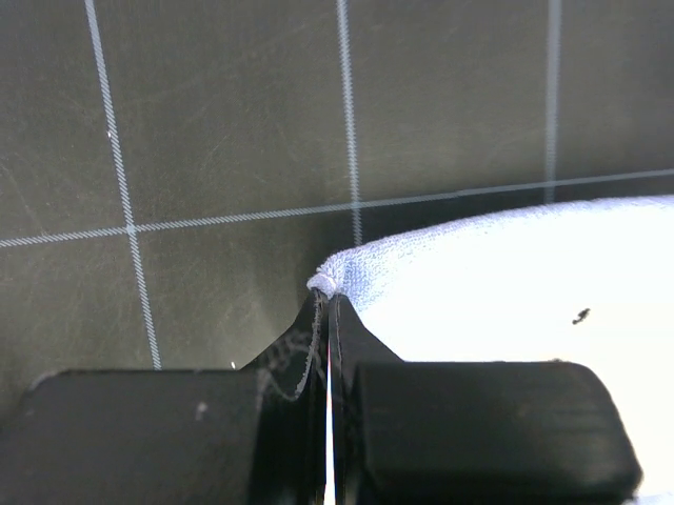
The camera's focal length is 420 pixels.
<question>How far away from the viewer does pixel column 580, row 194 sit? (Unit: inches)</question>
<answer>9.0 inches</answer>
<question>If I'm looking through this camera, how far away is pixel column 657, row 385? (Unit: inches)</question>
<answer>9.8 inches</answer>
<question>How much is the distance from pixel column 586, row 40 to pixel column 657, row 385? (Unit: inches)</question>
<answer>8.1 inches</answer>
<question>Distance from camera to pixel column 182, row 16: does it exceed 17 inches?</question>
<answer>No</answer>
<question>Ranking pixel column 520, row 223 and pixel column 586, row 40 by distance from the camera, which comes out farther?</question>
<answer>Pixel column 586, row 40</answer>
